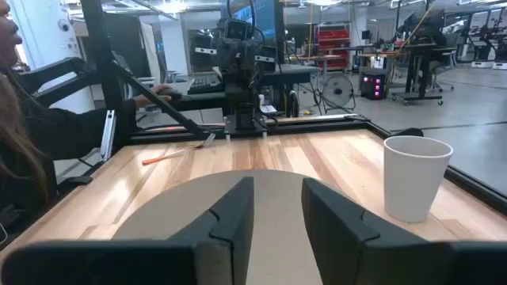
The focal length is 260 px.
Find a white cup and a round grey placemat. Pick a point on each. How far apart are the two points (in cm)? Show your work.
White cup: pixel (407, 195), depth ≈ 35.4 cm
Round grey placemat: pixel (282, 264), depth ≈ 30.6 cm
Gap across the image ≈ 19.4 cm
Depth gap = 35.4 - 30.6 = 4.8 cm
Straight-line distance = √(gap across the image² + depth gap²) = √(19.4² + 4.8²) = 20.0 cm
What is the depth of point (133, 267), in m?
0.036
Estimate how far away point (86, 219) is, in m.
0.418
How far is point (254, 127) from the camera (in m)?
0.763
